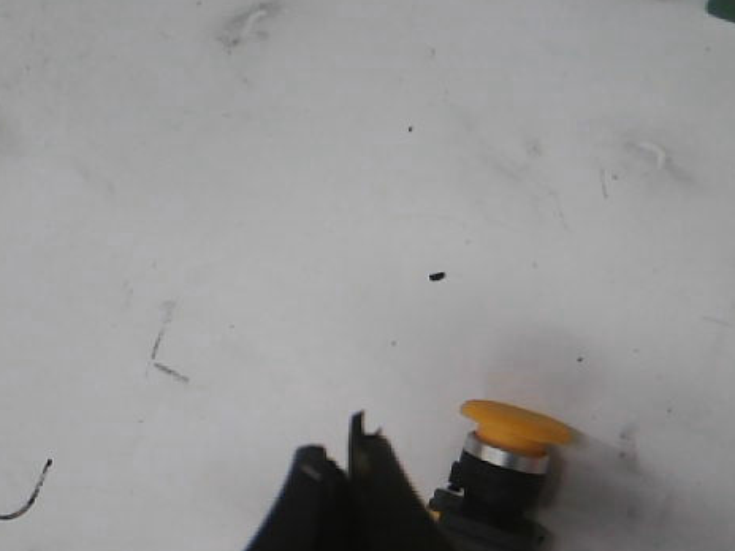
How far off is the point at x=232, y=319 from whoever took this picture?
(A) 8 centimetres (B) 12 centimetres (C) 32 centimetres (D) 20 centimetres
C

how far between the point at x=247, y=24 and the button at x=506, y=474
(A) 21 centimetres (B) 40 centimetres (C) 6 centimetres (D) 11 centimetres
A

How much is the distance from the point at x=645, y=510 to the point at x=159, y=550?
(A) 19 centimetres (B) 64 centimetres (C) 34 centimetres
A

What's the range from the camera to the button at x=506, y=474?
(A) 17 centimetres (B) 27 centimetres
B

Please tell me the depth of the point at x=645, y=510 as seen from the camera.
(A) 45 centimetres (B) 28 centimetres (C) 17 centimetres
B

What's the distance from my viewpoint to the point at x=347, y=198?
(A) 31 centimetres (B) 95 centimetres (C) 55 centimetres
A

